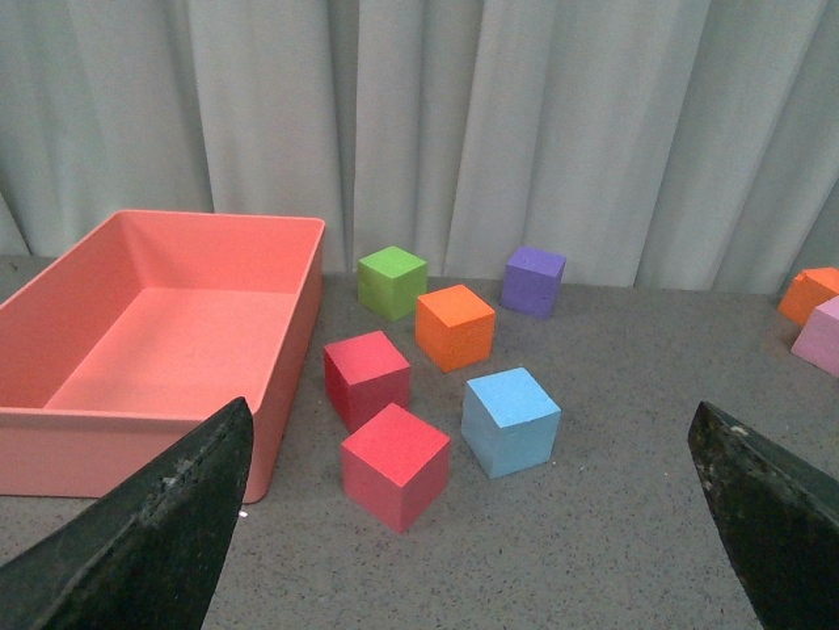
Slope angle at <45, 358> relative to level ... 88°
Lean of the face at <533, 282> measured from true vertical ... 1°
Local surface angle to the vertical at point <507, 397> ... 89°
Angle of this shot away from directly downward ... 58°
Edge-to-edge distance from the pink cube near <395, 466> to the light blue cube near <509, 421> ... 0.037 meters
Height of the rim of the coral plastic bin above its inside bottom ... 0.097 meters
